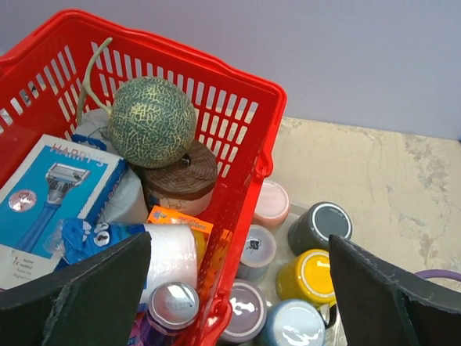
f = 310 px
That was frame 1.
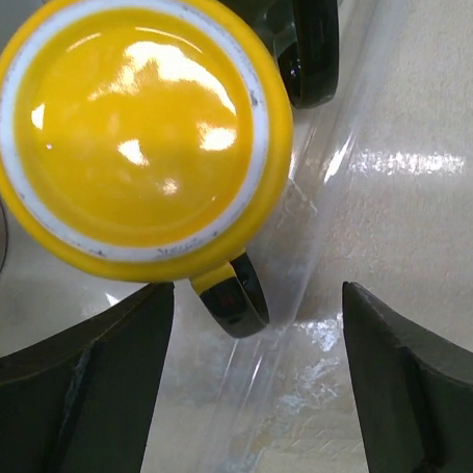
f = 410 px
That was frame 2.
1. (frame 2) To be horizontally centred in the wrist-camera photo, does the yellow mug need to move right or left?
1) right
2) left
1) right
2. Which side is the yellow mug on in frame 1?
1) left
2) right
2) right
